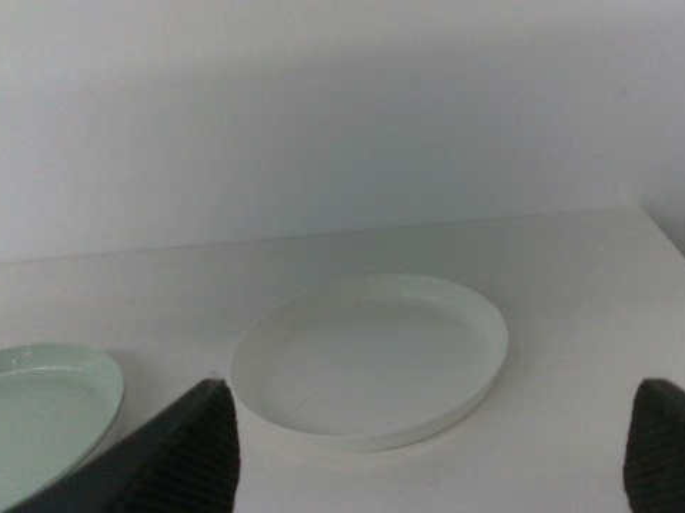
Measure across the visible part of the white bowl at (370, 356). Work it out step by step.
Physical size: about 18.0 cm
Opposite edges: (229, 374), (507, 354)
Size in the image = sqrt((507 - 229)^2 + (374 - 354)^2) = 279 px
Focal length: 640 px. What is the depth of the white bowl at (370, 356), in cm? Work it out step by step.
Depth = focal length * physical size / size in the image = 640 * 18.0 / 279 = 41.3 cm
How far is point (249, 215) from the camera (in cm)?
64.8
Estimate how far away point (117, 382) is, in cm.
43.1
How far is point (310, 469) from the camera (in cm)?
35.8
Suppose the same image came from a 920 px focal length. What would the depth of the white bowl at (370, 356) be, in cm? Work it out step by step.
Depth = focal length * physical size / size in the image = 920 * 18.0 / 279 = 59.4 cm
